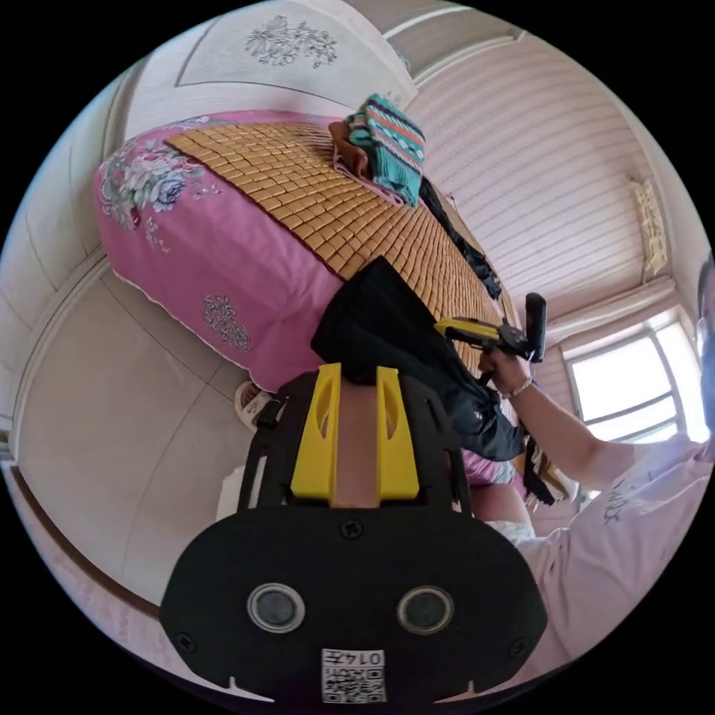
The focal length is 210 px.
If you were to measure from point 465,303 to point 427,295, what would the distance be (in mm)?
272

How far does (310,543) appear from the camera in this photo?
0.136ft

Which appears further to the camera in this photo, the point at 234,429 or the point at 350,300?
the point at 234,429

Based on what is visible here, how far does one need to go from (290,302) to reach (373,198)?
0.402 metres

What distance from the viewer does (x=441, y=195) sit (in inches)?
45.42

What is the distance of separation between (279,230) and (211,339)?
0.242 m

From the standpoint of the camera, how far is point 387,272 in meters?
0.301

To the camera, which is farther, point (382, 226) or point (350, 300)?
point (382, 226)

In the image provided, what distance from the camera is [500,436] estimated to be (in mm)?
445

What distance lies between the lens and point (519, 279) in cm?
153.5

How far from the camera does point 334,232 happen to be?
0.278m

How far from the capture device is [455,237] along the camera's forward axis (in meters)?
0.781

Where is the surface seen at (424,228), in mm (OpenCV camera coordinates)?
(210, -439, 574)

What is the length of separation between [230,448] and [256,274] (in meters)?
0.485

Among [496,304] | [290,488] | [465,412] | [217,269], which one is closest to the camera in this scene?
[290,488]

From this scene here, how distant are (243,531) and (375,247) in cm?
38.9

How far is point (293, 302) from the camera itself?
0.222 m

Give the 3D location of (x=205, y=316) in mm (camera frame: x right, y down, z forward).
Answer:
(-247, -76, 274)

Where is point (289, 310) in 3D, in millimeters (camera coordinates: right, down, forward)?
(-80, -61, 225)

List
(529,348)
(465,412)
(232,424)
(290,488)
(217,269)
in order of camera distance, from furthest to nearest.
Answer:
(232,424)
(465,412)
(529,348)
(217,269)
(290,488)

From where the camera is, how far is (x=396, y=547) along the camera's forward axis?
41mm

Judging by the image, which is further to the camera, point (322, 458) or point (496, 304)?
point (496, 304)

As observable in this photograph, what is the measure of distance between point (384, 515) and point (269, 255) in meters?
0.255
